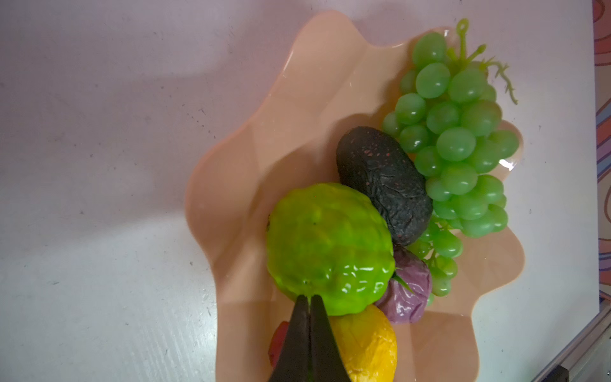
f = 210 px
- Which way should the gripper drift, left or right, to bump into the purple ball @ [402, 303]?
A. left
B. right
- B. right
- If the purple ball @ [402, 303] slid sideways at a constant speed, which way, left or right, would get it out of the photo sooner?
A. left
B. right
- B. right
